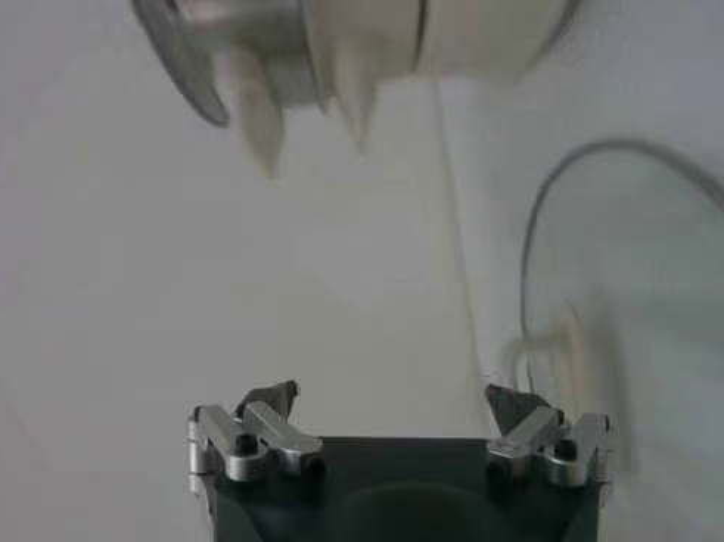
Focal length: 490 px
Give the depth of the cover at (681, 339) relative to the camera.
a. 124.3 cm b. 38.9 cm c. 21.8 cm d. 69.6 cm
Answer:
c. 21.8 cm
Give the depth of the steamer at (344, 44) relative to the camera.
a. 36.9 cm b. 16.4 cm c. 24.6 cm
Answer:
c. 24.6 cm
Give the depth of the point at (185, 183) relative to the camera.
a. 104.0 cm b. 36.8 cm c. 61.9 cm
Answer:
c. 61.9 cm
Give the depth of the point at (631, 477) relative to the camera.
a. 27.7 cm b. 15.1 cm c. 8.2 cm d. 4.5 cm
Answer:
a. 27.7 cm
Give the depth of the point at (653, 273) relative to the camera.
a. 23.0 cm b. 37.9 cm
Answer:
a. 23.0 cm
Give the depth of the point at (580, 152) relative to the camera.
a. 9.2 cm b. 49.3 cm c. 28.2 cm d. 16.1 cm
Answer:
c. 28.2 cm
